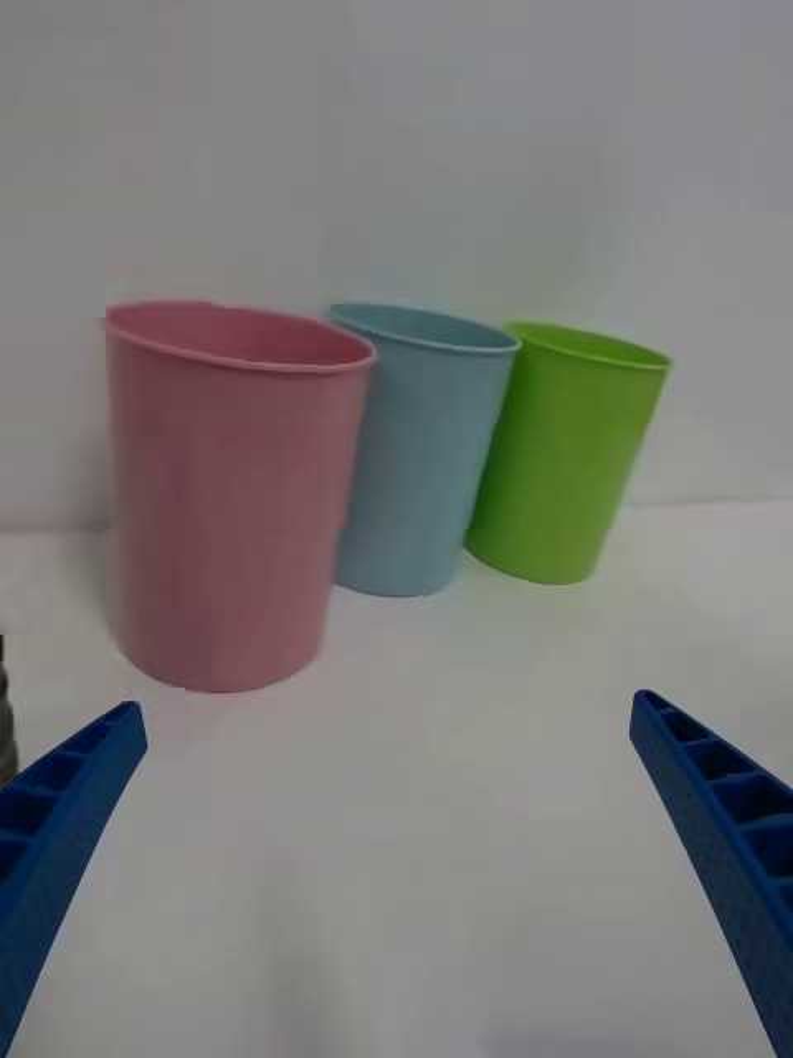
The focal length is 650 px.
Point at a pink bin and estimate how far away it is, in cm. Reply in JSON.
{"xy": [235, 465], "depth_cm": 35.2}
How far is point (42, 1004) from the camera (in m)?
0.249
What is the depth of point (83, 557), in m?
0.548
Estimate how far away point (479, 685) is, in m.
0.487
